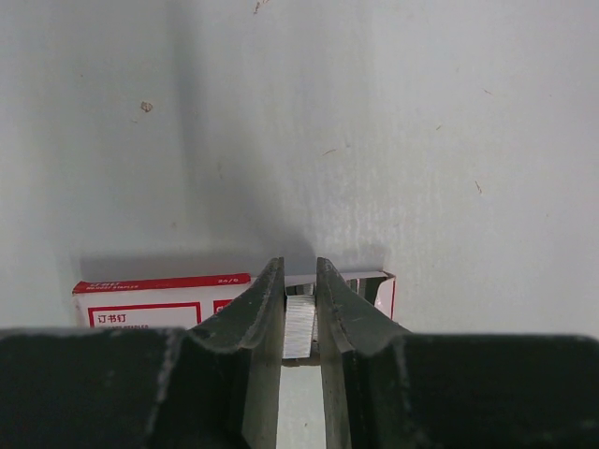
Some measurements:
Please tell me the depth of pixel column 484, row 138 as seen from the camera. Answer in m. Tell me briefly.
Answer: About 0.158 m.
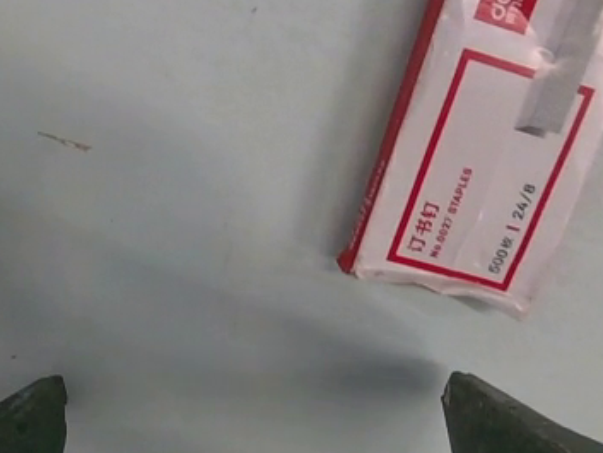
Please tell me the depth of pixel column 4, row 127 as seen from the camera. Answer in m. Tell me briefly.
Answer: About 0.130 m.
